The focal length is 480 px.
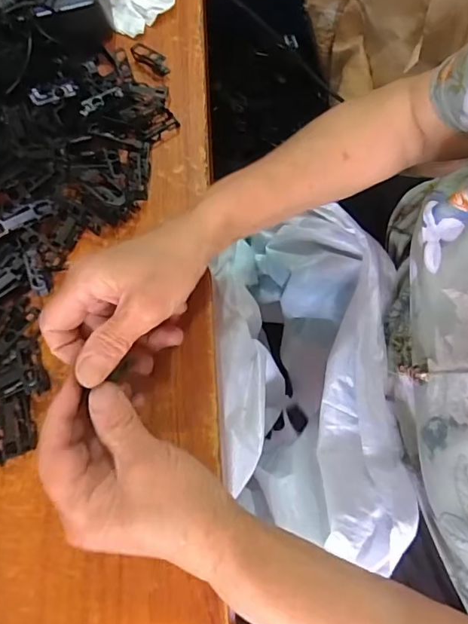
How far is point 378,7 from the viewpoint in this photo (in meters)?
0.65

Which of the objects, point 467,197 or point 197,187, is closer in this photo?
point 467,197

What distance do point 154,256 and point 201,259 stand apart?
32mm

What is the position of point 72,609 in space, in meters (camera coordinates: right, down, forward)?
(-0.099, 0.181, 0.368)

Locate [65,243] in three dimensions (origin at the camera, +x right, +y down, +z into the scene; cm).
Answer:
(-13.6, -6.3, 40.9)

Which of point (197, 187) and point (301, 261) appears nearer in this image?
point (197, 187)

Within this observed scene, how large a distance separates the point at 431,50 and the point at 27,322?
19.40 inches

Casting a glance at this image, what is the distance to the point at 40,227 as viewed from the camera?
1.366 feet

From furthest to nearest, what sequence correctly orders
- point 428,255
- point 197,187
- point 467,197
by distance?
point 197,187, point 428,255, point 467,197

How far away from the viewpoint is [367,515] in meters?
0.43

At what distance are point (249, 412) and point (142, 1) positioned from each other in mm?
427

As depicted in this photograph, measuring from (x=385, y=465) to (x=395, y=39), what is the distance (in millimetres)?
604

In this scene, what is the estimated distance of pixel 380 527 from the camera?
442mm

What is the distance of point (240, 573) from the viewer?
1.000ft

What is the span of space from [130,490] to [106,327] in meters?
0.10

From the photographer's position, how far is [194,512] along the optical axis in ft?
1.02

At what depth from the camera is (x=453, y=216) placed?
283 millimetres

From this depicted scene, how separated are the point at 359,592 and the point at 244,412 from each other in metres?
0.17

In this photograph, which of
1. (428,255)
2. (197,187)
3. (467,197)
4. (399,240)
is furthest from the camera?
(399,240)

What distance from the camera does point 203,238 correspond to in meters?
0.33

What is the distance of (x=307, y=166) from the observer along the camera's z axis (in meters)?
0.35

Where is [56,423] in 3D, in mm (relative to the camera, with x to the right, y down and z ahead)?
(-104, 60, 324)
